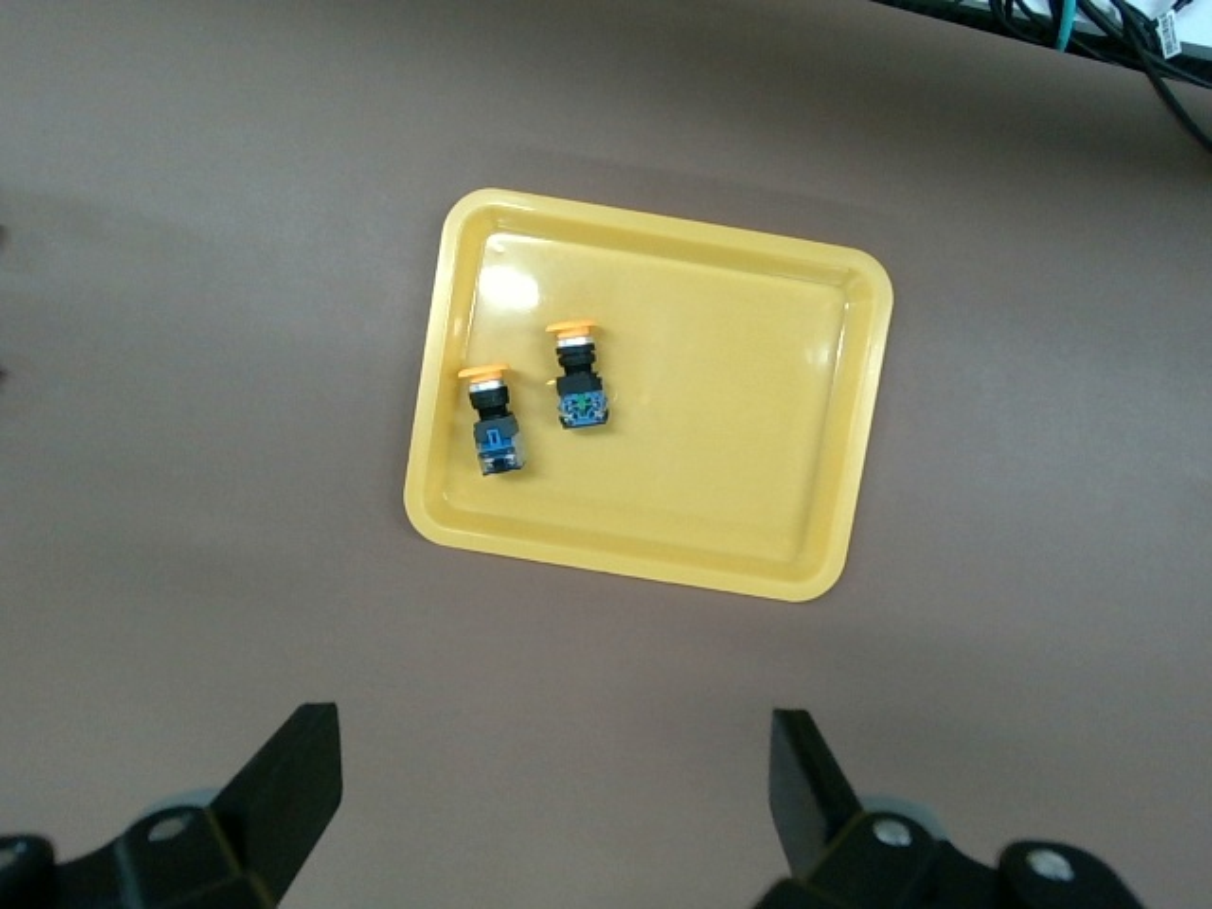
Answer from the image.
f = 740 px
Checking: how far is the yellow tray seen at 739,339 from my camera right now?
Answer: 22 inches
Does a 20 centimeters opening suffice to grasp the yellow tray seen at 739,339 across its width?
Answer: no
